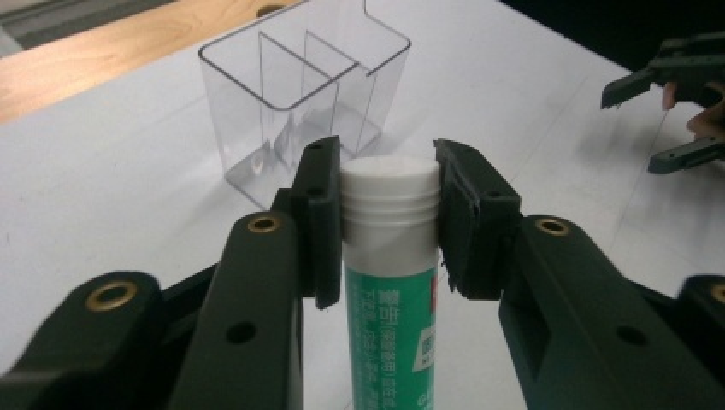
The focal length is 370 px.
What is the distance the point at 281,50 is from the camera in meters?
0.231

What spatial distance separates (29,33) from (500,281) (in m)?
1.689

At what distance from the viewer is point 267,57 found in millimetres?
225

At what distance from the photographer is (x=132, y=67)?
33.8 cm

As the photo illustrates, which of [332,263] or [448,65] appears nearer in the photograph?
[332,263]

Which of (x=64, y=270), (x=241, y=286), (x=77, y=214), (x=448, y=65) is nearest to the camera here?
(x=241, y=286)

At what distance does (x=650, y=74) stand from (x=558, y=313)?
361mm

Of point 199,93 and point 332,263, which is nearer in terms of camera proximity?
point 332,263

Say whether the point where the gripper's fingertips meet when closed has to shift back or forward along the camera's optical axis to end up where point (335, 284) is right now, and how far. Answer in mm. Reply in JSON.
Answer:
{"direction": "back", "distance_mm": 19}

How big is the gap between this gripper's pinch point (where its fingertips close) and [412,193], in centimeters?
1.2

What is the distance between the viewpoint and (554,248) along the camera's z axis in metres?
0.072

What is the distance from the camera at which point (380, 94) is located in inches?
10.14

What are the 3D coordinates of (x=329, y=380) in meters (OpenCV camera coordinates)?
(-0.019, 0.097, 0.205)

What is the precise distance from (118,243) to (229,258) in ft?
0.663

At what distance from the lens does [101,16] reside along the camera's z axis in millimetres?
1321

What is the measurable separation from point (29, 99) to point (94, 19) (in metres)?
1.347

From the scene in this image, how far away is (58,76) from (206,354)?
1.257ft

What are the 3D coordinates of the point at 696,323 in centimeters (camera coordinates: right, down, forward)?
(5.7, 2.0, 6.3)

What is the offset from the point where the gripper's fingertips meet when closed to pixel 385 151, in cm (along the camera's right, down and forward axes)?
(1.4, -4.0, 20.2)

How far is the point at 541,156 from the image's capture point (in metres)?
0.342

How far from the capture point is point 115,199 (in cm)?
24.2

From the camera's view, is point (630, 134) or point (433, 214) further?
point (630, 134)

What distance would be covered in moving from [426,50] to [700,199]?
1.002 ft

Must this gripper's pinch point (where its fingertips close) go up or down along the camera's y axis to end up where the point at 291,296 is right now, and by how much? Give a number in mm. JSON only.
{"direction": "down", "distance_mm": 20}

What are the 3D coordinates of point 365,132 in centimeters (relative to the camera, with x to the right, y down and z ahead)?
(0.2, -5.5, 28.2)

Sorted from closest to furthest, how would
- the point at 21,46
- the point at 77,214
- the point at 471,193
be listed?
1. the point at 471,193
2. the point at 77,214
3. the point at 21,46

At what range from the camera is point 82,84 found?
316 millimetres
